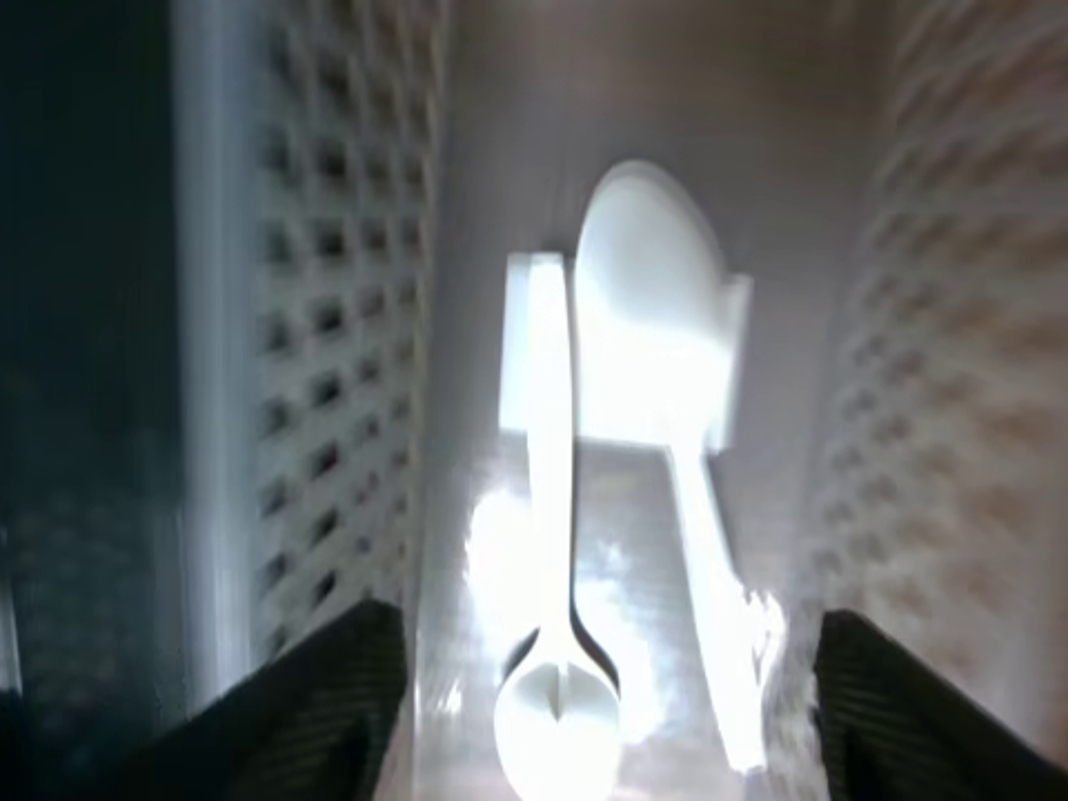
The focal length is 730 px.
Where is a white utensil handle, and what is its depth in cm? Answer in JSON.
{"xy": [550, 341], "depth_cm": 18.1}
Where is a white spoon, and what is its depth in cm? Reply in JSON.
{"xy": [559, 704], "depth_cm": 20.8}
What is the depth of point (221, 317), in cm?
10.2
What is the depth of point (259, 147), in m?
0.103
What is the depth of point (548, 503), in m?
0.193
